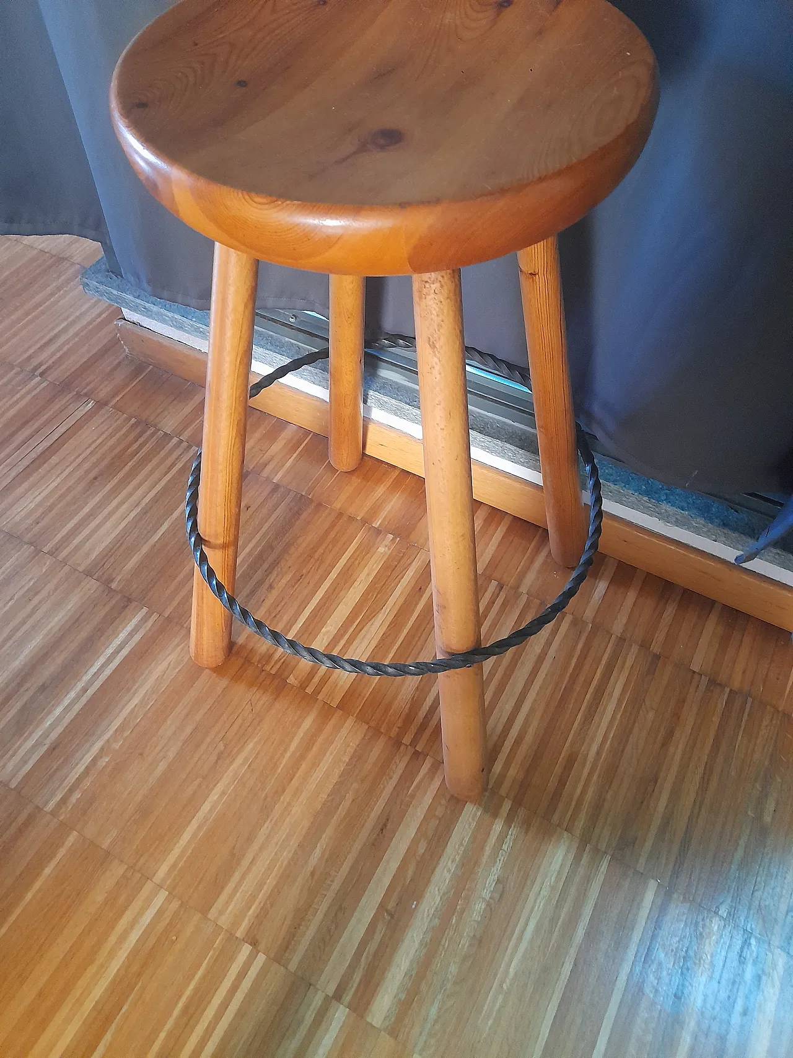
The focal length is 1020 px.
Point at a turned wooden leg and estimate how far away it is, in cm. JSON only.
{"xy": [451, 525], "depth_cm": 82.7}
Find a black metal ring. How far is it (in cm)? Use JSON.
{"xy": [385, 665], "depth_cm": 93.9}
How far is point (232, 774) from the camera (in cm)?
106.6
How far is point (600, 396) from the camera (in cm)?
107.9
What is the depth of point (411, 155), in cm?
67.6
